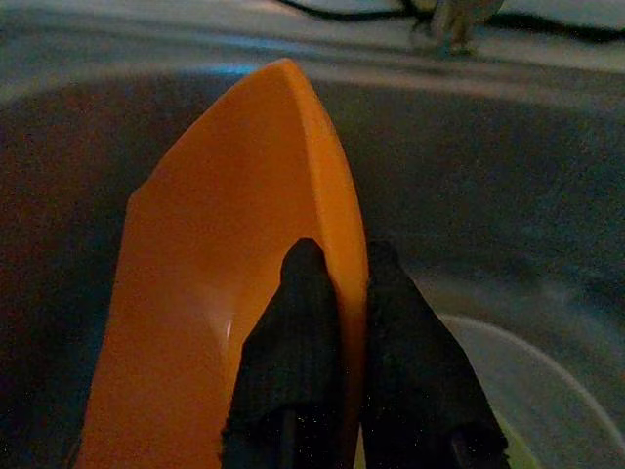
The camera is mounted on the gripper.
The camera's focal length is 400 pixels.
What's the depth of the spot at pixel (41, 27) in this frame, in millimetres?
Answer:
210 millimetres
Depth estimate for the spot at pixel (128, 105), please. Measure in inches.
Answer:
7.8 inches
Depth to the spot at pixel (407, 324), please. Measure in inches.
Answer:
2.6 inches
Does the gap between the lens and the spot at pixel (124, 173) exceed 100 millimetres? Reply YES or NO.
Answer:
YES
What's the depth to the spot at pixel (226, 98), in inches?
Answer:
6.4 inches
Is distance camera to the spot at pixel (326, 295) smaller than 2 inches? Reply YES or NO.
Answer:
NO
